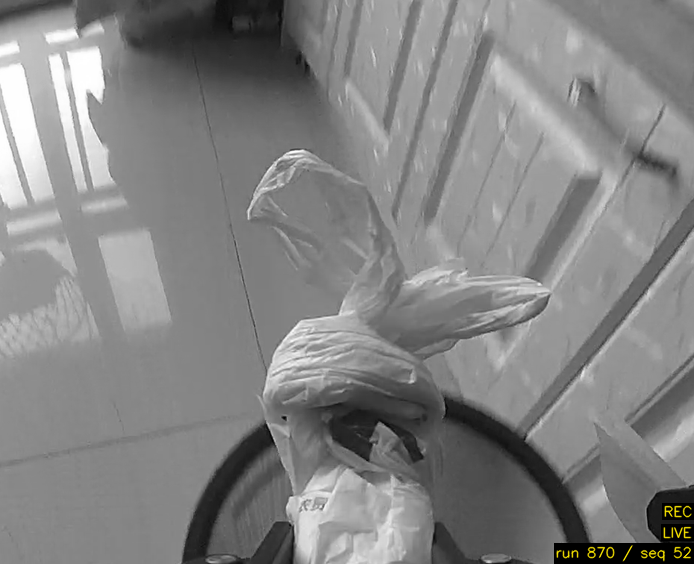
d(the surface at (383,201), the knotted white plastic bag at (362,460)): 648 millimeters.
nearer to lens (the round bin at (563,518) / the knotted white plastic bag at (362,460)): The knotted white plastic bag.
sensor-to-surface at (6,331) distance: 634 millimeters.
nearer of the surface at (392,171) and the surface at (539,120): The surface at (539,120).
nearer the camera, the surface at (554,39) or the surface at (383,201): The surface at (554,39).
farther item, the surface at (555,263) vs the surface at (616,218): The surface at (555,263).
